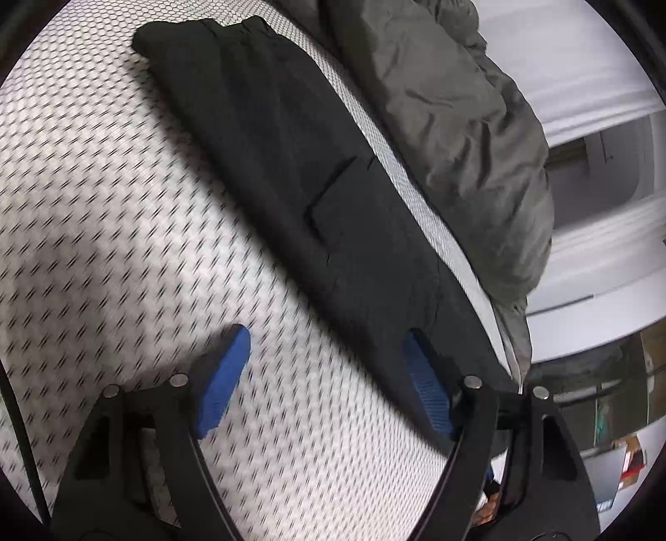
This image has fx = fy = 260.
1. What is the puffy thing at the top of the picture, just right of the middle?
A bunched-up duvet or quilt
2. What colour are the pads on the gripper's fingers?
The pads are blue.
3. Range to the grey duvet at column 458, row 124? (in inches) Leave out the unit.
13
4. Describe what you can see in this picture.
A wide-angle view looks down on a pale, textured surface with a dark piece of cloth laid flat across it. A puffy bundle of bedding lies beside the cloth, and part of a room shows along the right side. Two gripper fingers reach in from the bottom of the picture.
